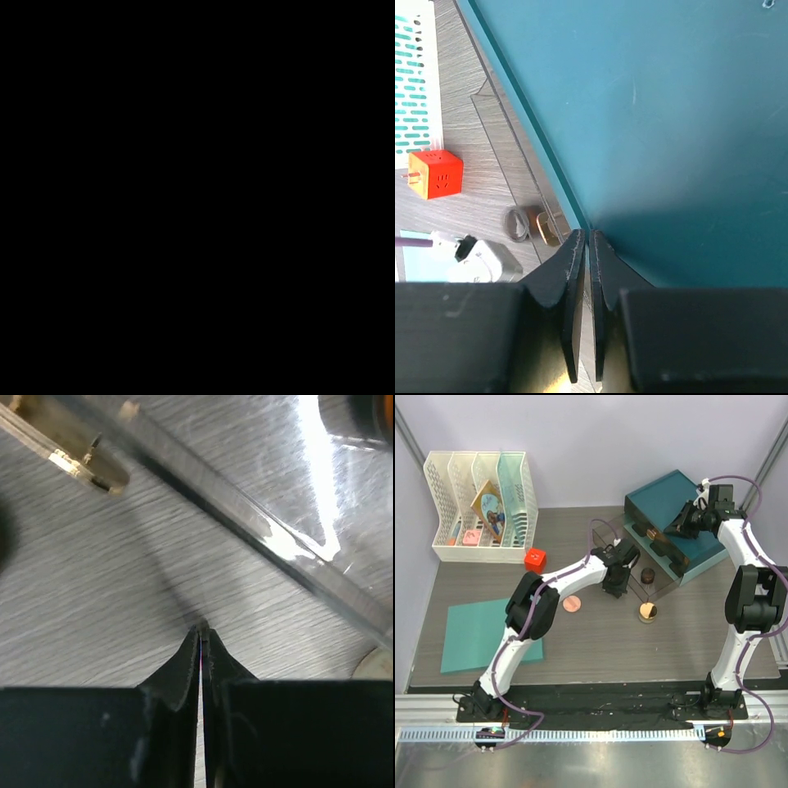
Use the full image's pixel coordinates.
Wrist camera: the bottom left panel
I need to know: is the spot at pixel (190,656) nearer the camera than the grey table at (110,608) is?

Yes

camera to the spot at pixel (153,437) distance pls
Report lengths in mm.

Approximately 113 mm

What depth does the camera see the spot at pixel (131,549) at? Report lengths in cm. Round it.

Approximately 13 cm

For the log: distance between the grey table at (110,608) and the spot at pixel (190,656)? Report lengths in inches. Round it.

Approximately 2 in

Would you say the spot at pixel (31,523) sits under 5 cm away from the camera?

No

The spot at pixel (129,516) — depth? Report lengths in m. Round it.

Approximately 0.12 m

